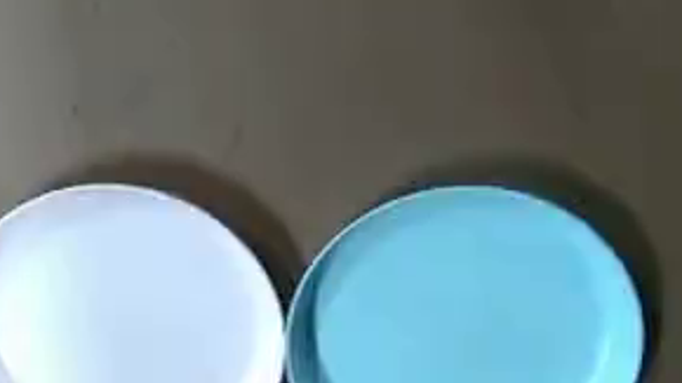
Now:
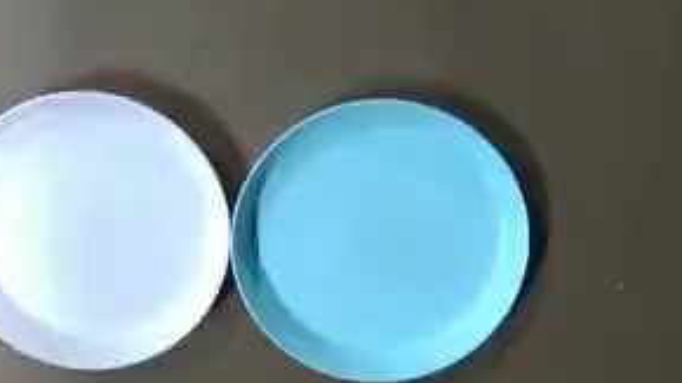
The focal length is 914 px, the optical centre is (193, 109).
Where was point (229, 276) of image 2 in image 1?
out of view
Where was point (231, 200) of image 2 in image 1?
[285, 301]
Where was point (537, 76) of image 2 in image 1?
[654, 150]
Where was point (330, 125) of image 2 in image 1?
[401, 215]
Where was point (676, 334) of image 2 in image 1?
out of view
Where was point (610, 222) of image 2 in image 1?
out of view
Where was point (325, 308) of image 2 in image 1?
out of view
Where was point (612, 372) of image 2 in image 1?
out of view
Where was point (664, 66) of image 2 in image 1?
out of view
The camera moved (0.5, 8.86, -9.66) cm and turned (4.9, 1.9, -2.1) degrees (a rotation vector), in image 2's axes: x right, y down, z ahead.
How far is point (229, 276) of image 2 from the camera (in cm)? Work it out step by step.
In image 1: out of view, so can't triangulate
Depth ≈ 59.5 cm
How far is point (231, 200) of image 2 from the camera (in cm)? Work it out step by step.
In image 1: (285, 301)
Lens distortion: small
Corrected for the turn = (285, 301) rotated by (-4.9, -1.9, 2.1) degrees = (247, 386)
Shift in y = 386 - 200 = 186 px
Pixels from centre = 386 - 109 = 277 px
Depth = (focal length · move down - pixels from centre · move ahead) / shift = (914 · 8.86 - 277 · (-9.66)) / 186 = (8098.04 - (-2675.82)) / 186 = 10773.86 / 186 = 57.9 cm
